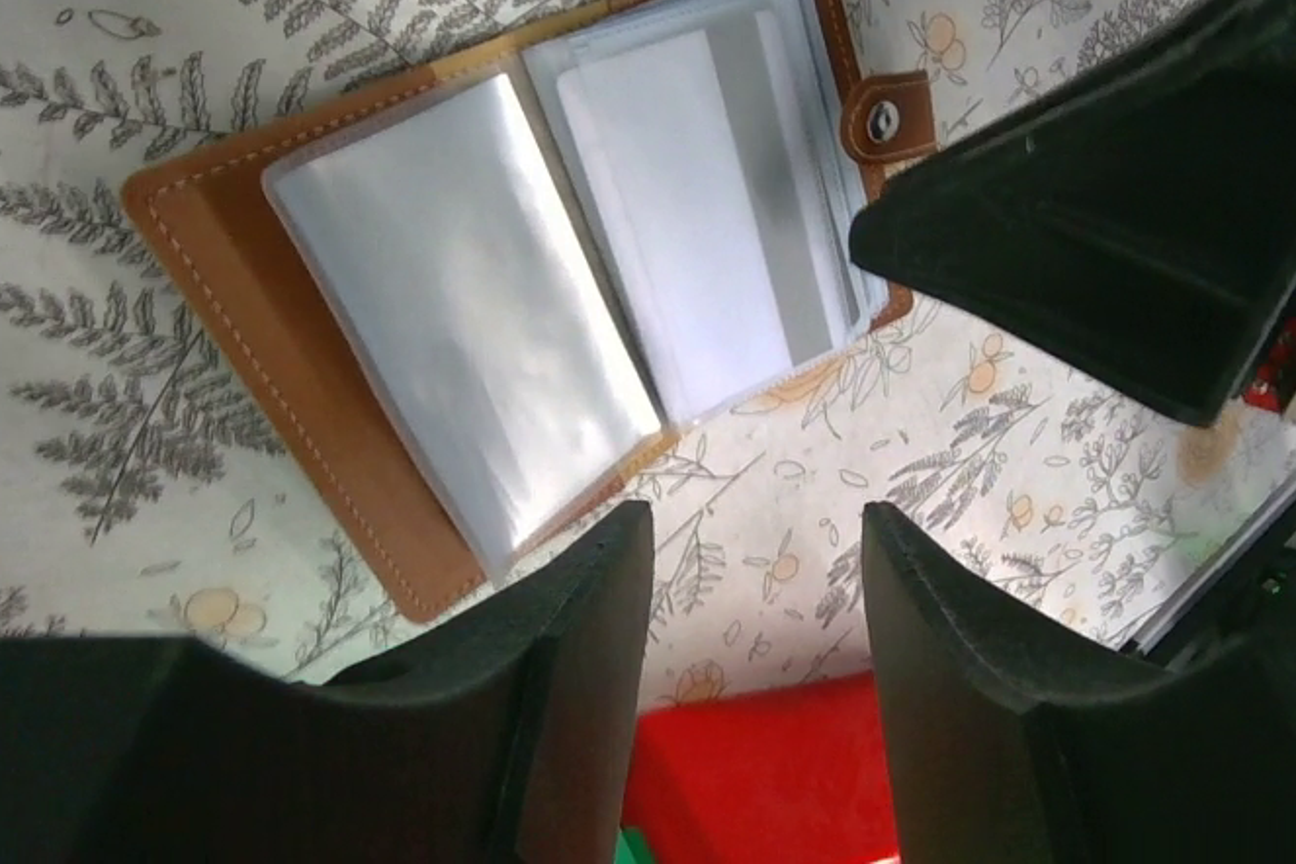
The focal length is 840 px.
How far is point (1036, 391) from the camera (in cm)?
29.4
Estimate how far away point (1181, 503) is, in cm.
36.2
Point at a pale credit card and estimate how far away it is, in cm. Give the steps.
Pixel: (692, 219)
Edges: (659, 39), (761, 384)
Apparent size = √((761 − 659)² + (384 − 39)²) = 360 px
Physical size ≈ 8.6 cm
Depth = focal length × physical size ÷ apparent size = 840 × 8.6 ÷ 360 = 20.1 cm
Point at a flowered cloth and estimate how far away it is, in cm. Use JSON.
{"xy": [59, 376], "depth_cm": 15.8}
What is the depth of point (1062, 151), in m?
0.15
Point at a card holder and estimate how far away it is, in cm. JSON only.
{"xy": [526, 280], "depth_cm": 17.8}
